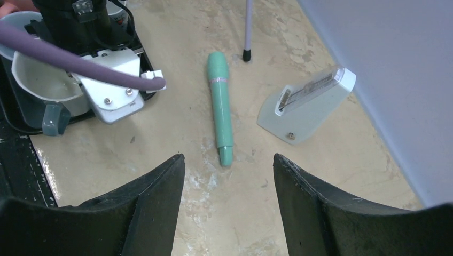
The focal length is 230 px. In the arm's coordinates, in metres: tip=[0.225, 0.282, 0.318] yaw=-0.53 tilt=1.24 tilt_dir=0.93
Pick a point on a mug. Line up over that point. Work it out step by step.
Mug: at (43, 80)
Where the gripper would land: (177, 209)
Offset right in the picture ≈ -0.196 m
Offset up in the picture ≈ 0.140 m
Picture right, in the arm's axes = (cos(yaw), sin(yaw)) = (cos(-0.53), sin(-0.53)) = (0.863, -0.506)
Picture up, in the arm's axes = (-sin(yaw), cos(yaw)) = (0.506, 0.863)
Move = offset right · picture right + offset up · picture up = -0.196 · (0.863, -0.506) + 0.140 · (0.506, 0.863) = (-0.098, 0.220) m
Goal = tip + move = (0.225, 0.282) + (-0.098, 0.220) = (0.127, 0.502) m
Distance to move = √((-0.098)² + 0.220²) = 0.241 m
Lined up before the move (within 0.02 m)? 0.241 ≥ 0.02, so no
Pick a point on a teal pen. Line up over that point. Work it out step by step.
Teal pen: at (217, 64)
Where the gripper would land: (177, 209)
Offset right in the picture ≈ 0.049 m
Offset up in the picture ≈ 0.278 m
Picture right, in the arm's axes = (cos(yaw), sin(yaw)) = (cos(-0.53), sin(-0.53)) = (0.863, -0.506)
Picture up, in the arm's axes = (-sin(yaw), cos(yaw)) = (0.506, 0.863)
Move = offset right · picture right + offset up · picture up = 0.049 · (0.863, -0.506) + 0.278 · (0.506, 0.863) = (0.183, 0.215) m
Goal = tip + move = (0.225, 0.282) + (0.183, 0.215) = (0.408, 0.497) m
Distance to move = √(0.183² + 0.215²) = 0.282 m
Lined up before the move (within 0.02 m)? 0.282 ≥ 0.02, so no
